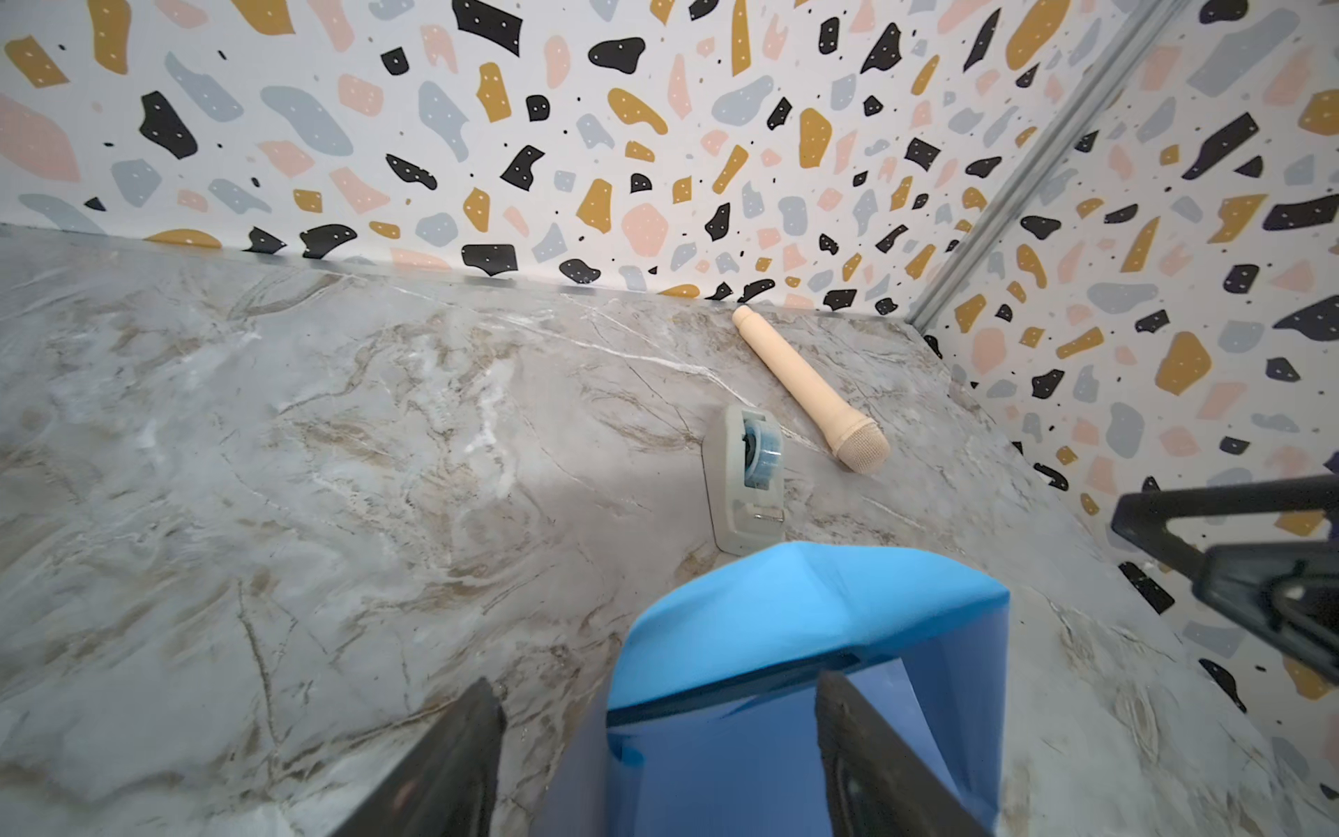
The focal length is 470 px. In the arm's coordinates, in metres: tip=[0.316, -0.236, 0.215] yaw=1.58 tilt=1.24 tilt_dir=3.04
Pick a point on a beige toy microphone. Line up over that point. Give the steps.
Beige toy microphone: at (804, 384)
Where the gripper would land: below the picture
Error right in the picture ≈ 0.217 m
Error up in the picture ≈ 0.356 m
Picture right, in the arm's axes = (cos(yaw), sin(yaw)) = (cos(1.58), sin(1.58)) = (-0.009, 1.000)
Picture up, in the arm's axes = (-sin(yaw), cos(yaw)) = (-1.000, -0.009)
Move = error right × picture right + error up × picture up = 0.217 × (-0.009, 1.000) + 0.356 × (-1.000, -0.009) = (-0.358, 0.214) m
Target = tip + move = (0.316, -0.236) + (-0.358, 0.214) = (-0.042, -0.022) m
Length of the move = √((-0.358)² + 0.214²) = 0.417 m
Already lined up (within 0.02 m)? 0.417 ≥ 0.02, so no
